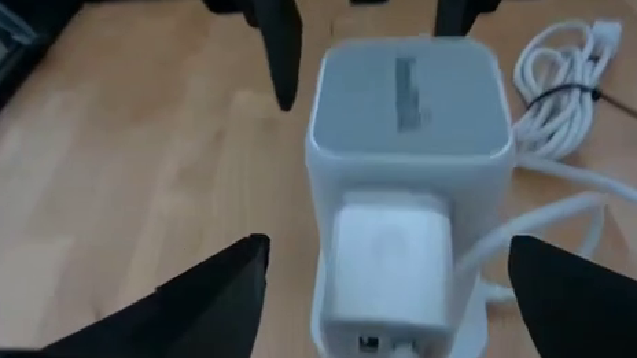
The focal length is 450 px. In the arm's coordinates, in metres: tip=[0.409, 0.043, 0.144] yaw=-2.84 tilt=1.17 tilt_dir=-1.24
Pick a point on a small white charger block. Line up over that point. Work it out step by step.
Small white charger block: pixel (411, 129)
Where the gripper would land: (386, 270)
Offset right in the picture: about 0.008 m
Offset up in the picture: about 0.034 m
Picture right, in the arm's axes = (cos(yaw), sin(yaw)) = (cos(-2.84), sin(-2.84)) = (-0.955, -0.297)
Picture up, in the arm's axes = (-sin(yaw), cos(yaw)) = (0.297, -0.955)
Move = offset right * picture right + offset up * picture up = 0.008 * (-0.955, -0.297) + 0.034 * (0.297, -0.955) = (0.002, -0.035) m
New position = tip + move = (0.409, 0.043) + (0.002, -0.035) = (0.411, 0.008) m
Length of the move = sqrt(0.002^2 + (-0.035)^2) = 0.035 m
Lined up before the move (within 0.02 m)? 0.035 >= 0.02, so no
